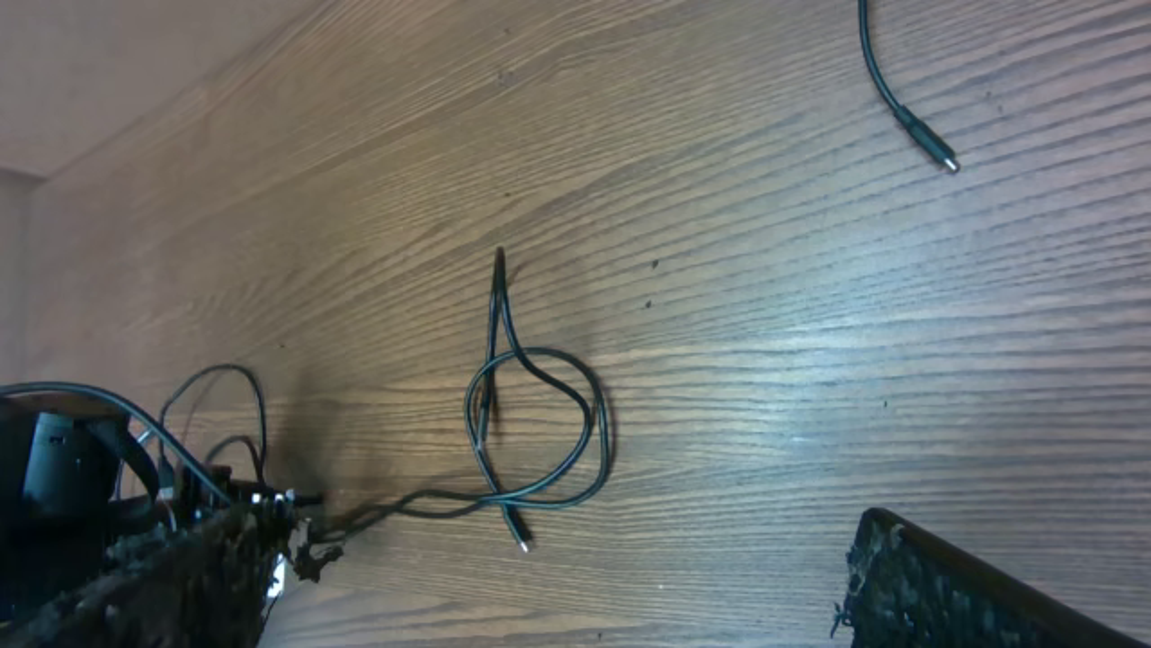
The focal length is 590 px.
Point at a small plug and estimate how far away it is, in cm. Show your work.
Pixel: (925, 135)
Edges: (899, 110), (958, 170)
Span in pixels = sqrt((958 - 899)**2 + (170 - 110)**2) = 84 px
Real span ~ 4.2 cm
Depth = focal length * real span / span in pixels = 590 * 4.2 / 84 = 29.5 cm
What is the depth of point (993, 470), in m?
0.27
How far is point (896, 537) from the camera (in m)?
0.08
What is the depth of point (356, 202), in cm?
51.1
